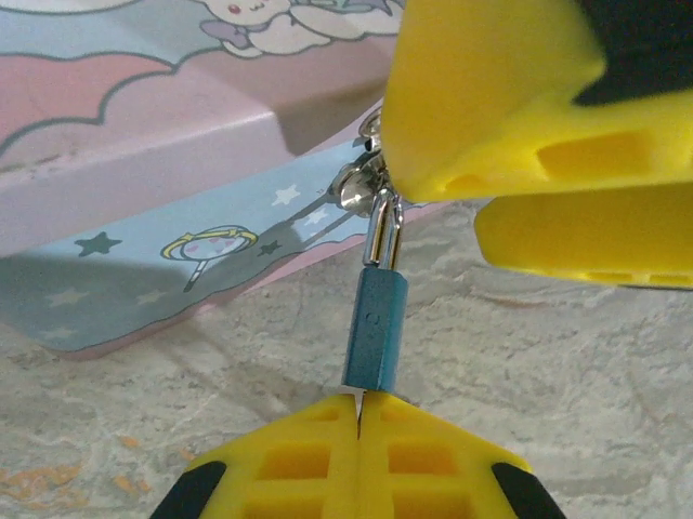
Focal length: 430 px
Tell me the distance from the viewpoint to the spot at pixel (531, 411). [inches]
About 5.1in
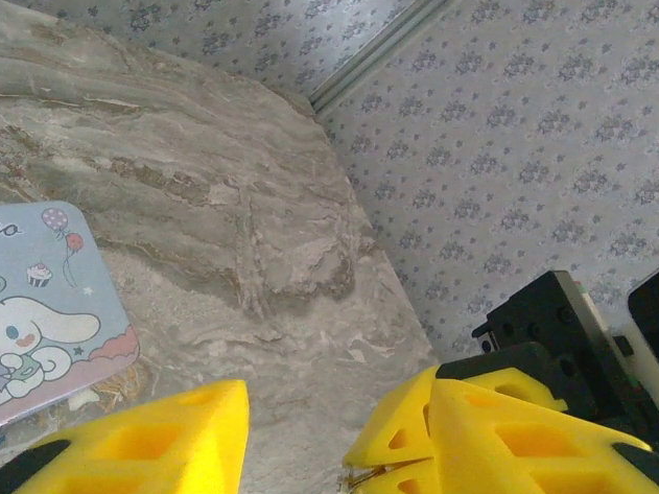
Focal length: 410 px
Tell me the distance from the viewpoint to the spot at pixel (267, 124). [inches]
About 27.3in
